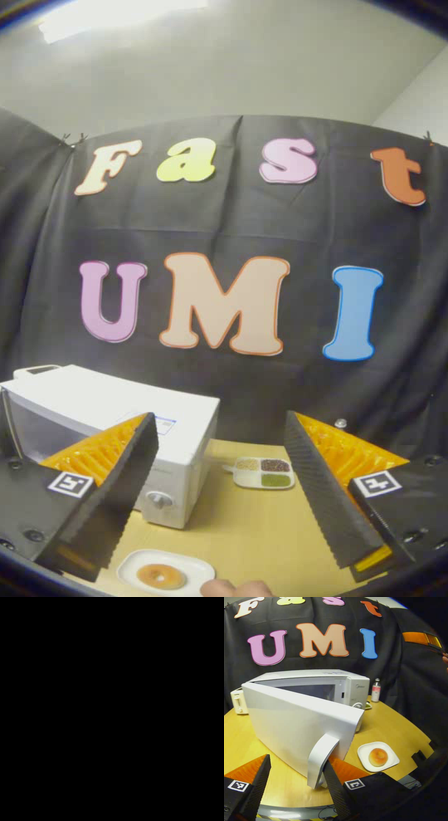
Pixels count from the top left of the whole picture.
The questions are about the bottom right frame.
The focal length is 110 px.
dist pixel <298, 652> to the doughnut located at <378, 757>: 77.0 cm
depth diff the doughnut located at <378, 757> - pixel <277, 693>: 15.2 cm
farthest of pixel <319, 749> and pixel <298, 652>: pixel <298, 652>
pixel <334, 747> distance from viewpoint: 12.4 cm
real distance pixel <277, 693> to pixel <371, 746>: 36.4 cm
pixel <287, 746> behind pixel <323, 718> (depth): 7.6 cm
pixel <371, 746> depth from viewpoint: 38.0 cm
line length pixel <334, 747> to pixel <319, 749>: 1.7 cm
